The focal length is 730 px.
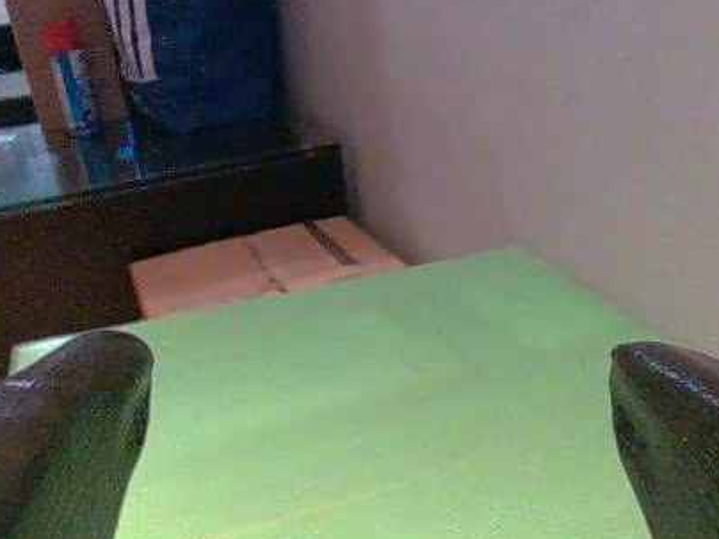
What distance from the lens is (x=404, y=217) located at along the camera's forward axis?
89.6cm

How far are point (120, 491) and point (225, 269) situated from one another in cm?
80.7

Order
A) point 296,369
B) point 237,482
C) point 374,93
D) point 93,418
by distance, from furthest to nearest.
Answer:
point 374,93 > point 296,369 > point 237,482 > point 93,418

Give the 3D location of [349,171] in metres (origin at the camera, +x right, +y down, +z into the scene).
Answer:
(-0.013, -0.134, 1.016)

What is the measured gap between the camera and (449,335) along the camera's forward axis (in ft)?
1.84

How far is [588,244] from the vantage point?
23.57 inches

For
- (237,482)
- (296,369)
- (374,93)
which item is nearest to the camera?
(237,482)

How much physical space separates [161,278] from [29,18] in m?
0.54

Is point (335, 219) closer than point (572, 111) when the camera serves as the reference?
No

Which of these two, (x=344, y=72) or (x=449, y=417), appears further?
(x=344, y=72)

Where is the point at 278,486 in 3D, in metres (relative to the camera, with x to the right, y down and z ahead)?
(-0.047, 0.128, 0.415)

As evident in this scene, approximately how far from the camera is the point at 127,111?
3.940ft

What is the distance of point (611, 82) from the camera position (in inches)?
21.08

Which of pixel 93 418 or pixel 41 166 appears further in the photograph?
pixel 41 166

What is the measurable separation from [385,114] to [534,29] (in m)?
0.30

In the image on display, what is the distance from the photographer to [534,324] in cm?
57.2

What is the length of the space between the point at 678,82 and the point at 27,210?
720 millimetres

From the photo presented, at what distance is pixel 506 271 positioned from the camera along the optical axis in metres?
0.65

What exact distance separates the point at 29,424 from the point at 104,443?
0.039 ft

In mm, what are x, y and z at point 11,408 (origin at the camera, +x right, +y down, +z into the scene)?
(-36, 14, 71)

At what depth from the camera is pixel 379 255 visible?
0.90 metres

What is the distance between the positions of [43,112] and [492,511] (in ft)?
3.42

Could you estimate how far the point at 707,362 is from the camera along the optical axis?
0.291ft
